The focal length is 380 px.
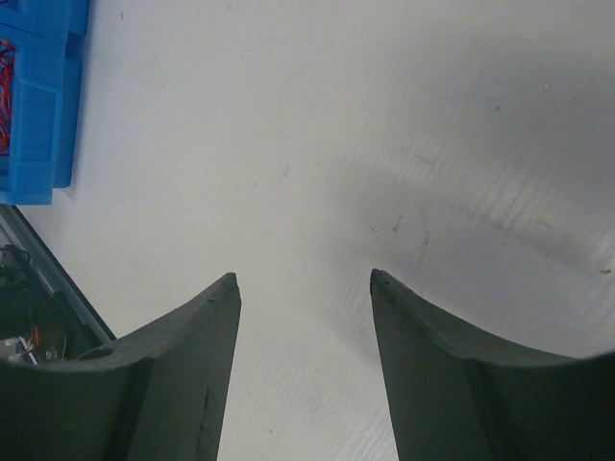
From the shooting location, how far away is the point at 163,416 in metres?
0.071

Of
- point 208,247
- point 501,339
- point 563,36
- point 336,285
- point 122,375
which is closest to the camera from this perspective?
point 122,375

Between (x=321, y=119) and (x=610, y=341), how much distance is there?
169 mm

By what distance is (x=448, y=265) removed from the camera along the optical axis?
178 mm

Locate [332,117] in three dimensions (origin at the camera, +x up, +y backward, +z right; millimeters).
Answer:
(65, -209, 15)

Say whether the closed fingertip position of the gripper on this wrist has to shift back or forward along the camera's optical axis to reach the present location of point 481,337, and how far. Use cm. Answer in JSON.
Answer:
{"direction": "back", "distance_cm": 6.8}

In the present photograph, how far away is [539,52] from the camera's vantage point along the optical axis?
15.0cm

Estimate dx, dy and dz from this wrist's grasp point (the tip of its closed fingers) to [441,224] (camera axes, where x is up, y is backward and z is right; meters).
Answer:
(0.023, -0.029, 0.066)

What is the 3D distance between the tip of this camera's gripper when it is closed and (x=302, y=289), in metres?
0.083

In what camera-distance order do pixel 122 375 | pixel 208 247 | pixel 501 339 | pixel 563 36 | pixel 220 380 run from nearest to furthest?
pixel 122 375 < pixel 501 339 < pixel 220 380 < pixel 563 36 < pixel 208 247

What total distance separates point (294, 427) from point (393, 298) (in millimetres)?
173

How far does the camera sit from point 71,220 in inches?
15.81

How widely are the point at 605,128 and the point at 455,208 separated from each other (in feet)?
0.205

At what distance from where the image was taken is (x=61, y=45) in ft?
1.094

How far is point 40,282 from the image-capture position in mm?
450

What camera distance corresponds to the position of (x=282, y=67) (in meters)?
0.227

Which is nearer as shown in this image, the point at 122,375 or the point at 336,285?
the point at 122,375

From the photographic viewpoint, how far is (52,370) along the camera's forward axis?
41 mm

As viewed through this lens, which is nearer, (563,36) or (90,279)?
(563,36)

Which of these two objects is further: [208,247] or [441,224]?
[208,247]

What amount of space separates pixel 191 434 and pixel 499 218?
14.5 cm

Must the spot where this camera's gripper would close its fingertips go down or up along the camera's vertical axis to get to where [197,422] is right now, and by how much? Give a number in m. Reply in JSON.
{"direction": "down", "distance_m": 0.028}

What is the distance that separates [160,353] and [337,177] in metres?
0.154

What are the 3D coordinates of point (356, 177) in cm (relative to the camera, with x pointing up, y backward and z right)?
(3.1, -20.3, 2.7)

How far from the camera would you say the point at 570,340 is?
0.151 meters

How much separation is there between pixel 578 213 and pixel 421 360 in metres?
0.108

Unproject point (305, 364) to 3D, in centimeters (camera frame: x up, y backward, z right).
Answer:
(-8.1, -23.5, -0.1)
